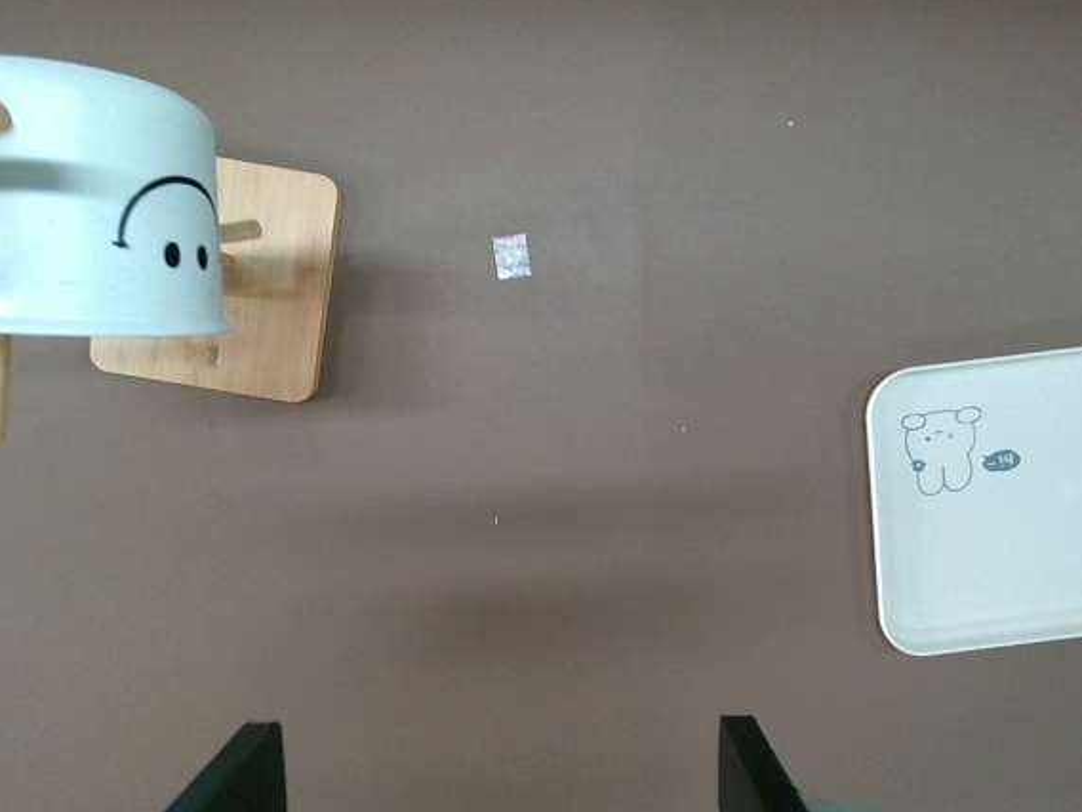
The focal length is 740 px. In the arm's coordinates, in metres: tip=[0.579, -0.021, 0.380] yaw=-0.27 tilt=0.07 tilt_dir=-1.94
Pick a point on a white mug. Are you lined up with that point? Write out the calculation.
White mug: pixel (79, 214)
Where the gripper would land: (542, 462)
Offset right in the image ≈ -0.140 m
Offset up in the image ≈ 0.130 m
Image right, in the arm's axes = (cos(yaw), sin(yaw)) = (cos(-0.27), sin(-0.27)) = (0.964, -0.267)
Image up, in the arm's axes = (-sin(yaw), cos(yaw)) = (0.267, 0.964)
Move = offset right × image right + offset up × image up = -0.140 × (0.964, -0.267) + 0.130 × (0.267, 0.964) = (-0.100, 0.163) m
Target = tip + move = (0.579, -0.021) + (-0.100, 0.163) = (0.479, 0.142) m
Distance to move = √((-0.100)² + 0.163²) = 0.191 m
Lined up (within 0.02 m)? 0.191 ≥ 0.02, so no
